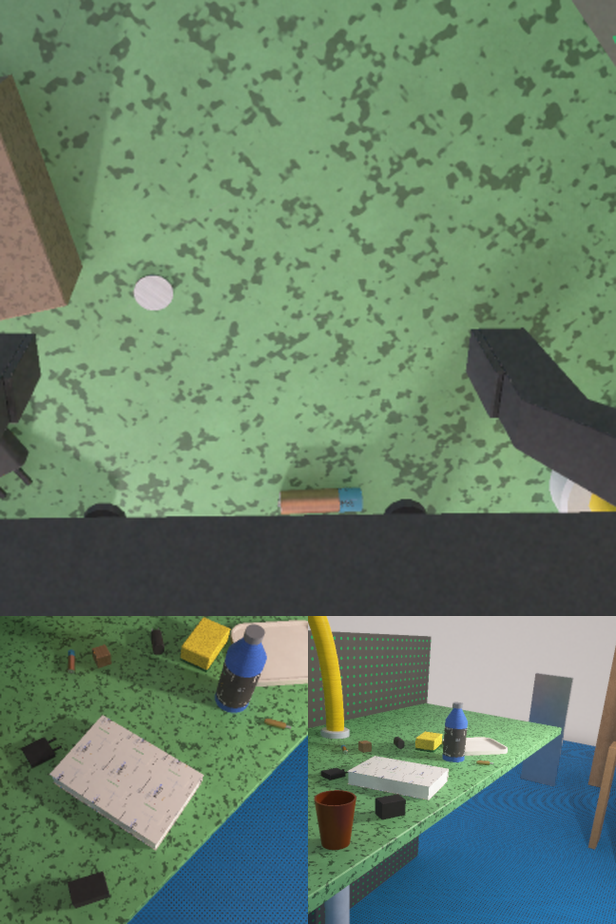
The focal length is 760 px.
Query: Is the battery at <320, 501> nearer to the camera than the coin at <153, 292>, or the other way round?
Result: coin
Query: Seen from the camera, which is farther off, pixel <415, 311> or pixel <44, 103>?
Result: pixel <415, 311>
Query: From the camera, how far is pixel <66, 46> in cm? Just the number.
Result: 33.7
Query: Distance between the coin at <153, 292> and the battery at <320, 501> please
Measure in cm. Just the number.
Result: 16.7
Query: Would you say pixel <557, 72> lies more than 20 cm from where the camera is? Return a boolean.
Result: true
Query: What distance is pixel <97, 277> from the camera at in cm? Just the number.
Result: 39.3
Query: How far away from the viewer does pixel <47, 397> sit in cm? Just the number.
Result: 42.4
